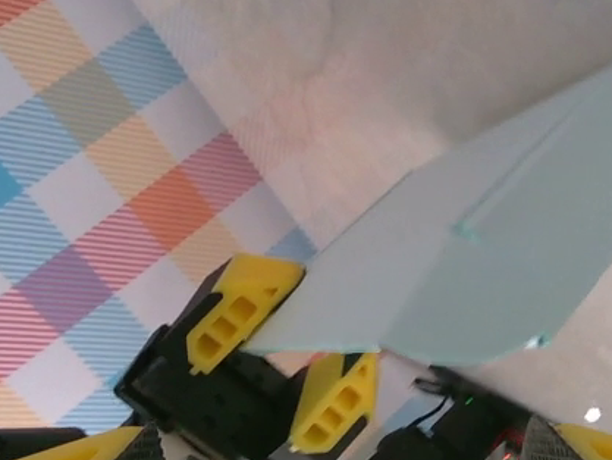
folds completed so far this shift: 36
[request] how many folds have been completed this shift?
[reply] 36 folds
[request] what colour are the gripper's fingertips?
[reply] They're yellow.
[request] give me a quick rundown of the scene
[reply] A gripper is at the edge of a pale blue-green sheet-like item. Below it is a pale, slightly see-through sheet lying over a multicoloured checked covering. Some dark hardware and a cable show along the bottom.
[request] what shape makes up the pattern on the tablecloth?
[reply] It's made up of squares in a checked pattern.
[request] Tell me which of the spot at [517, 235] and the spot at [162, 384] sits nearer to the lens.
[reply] That would be the spot at [517, 235].
